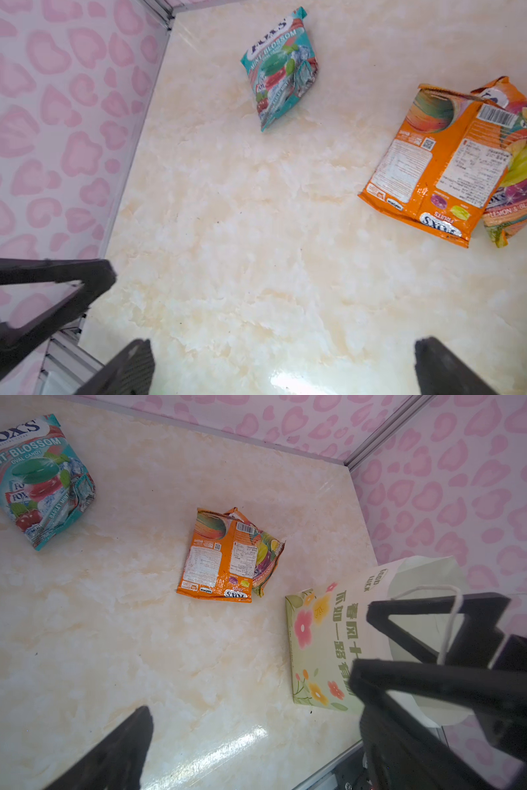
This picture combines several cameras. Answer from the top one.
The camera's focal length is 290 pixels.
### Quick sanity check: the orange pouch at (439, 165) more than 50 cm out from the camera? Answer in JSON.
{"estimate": false}

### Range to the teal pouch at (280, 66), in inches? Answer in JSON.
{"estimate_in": 17.8}

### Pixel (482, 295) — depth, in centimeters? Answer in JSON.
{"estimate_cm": 30.3}

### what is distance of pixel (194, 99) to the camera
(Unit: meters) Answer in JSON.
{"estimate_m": 0.588}

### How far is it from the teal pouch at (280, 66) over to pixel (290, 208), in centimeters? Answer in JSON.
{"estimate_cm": 21.1}

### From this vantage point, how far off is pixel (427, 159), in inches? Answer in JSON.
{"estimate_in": 12.6}

